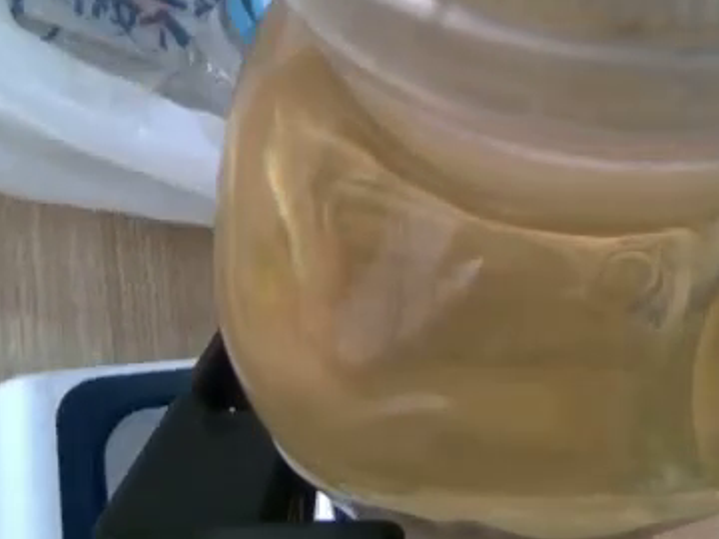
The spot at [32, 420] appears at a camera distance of 0.203 m.
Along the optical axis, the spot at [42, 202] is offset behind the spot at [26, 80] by 0.066 m.
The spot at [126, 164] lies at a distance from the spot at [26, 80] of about 0.041 m.
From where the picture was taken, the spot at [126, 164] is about 0.241 m away.
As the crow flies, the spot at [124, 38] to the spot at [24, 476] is 0.221 m.
